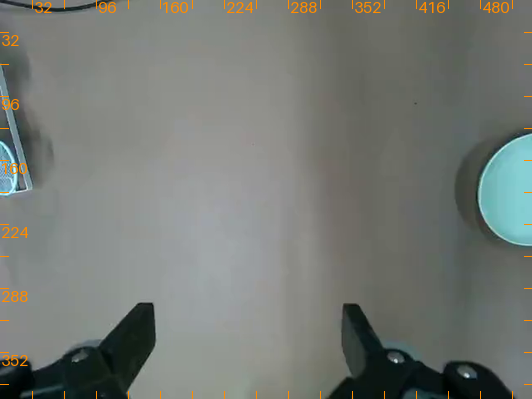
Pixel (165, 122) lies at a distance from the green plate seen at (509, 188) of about 63 cm.
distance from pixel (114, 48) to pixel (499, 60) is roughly 67 cm
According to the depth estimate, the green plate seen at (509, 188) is 58 cm from the camera.
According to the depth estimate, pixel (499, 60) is 55 cm from the camera.
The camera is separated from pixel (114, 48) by 56 cm.
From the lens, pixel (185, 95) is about 57 cm away.
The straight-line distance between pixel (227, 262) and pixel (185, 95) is 31 cm.
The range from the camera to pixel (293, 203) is 59 cm.
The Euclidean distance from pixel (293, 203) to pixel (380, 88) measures 26 cm.
